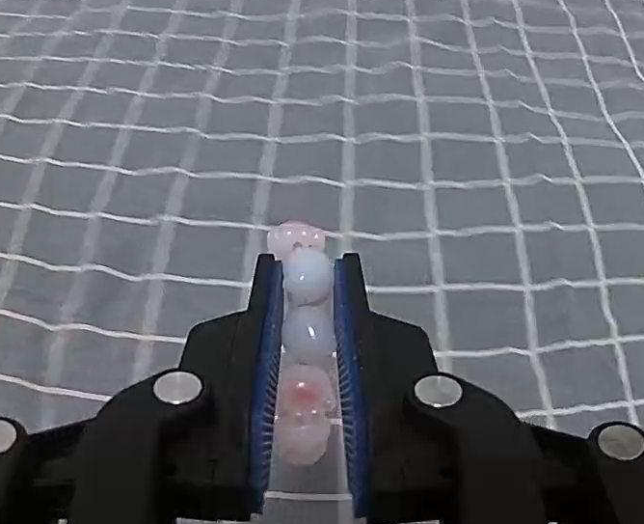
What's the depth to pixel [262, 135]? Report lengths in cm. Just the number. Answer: 37.3
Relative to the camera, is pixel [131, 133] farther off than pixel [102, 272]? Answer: yes
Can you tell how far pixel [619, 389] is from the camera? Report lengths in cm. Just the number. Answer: 28.0
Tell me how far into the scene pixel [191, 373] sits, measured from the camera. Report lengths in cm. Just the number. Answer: 8.0
